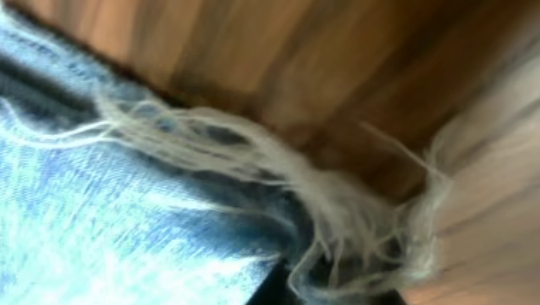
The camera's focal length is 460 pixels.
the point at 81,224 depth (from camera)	11.3 cm
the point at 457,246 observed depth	8.4 cm
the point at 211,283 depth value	11.9 cm
